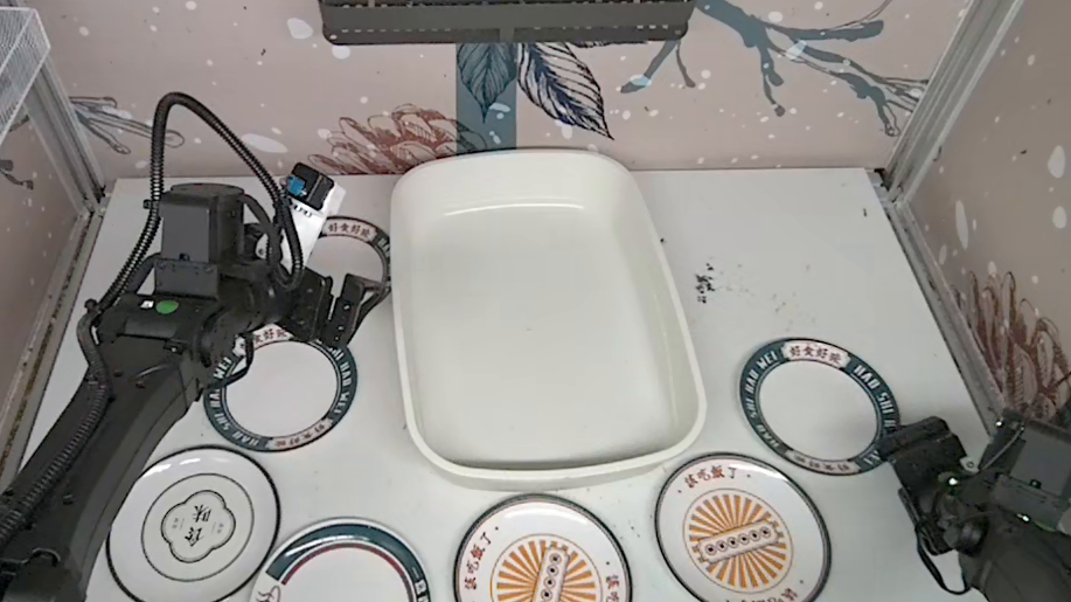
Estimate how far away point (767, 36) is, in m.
1.107
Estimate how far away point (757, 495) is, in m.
0.923
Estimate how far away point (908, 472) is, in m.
0.802
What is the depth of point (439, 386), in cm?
100.6
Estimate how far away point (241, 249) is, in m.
0.689
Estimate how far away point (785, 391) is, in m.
1.009
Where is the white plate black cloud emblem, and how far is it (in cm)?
(192, 528), 90.5 cm
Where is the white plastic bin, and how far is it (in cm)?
(543, 332), 105.9 cm
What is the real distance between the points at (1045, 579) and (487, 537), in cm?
49.4
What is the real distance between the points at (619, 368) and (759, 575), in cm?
27.0
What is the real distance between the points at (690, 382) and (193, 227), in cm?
55.7
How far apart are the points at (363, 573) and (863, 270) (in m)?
0.758
